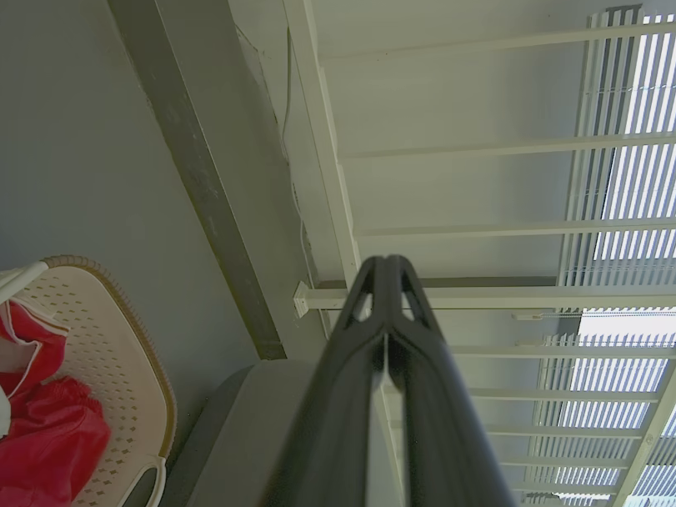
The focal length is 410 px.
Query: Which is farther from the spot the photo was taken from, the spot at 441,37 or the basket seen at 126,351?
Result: The more distant is the spot at 441,37.
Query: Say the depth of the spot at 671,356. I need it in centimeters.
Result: I'd estimate 98.0 centimeters.
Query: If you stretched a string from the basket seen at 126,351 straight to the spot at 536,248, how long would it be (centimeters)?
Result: It's about 93.7 centimeters.
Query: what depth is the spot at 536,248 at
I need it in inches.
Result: 40.2 inches from the camera.
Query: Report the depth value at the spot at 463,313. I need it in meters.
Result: Maybe 1.215 meters.
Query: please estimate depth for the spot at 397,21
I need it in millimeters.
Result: Somewhere near 778 millimeters.
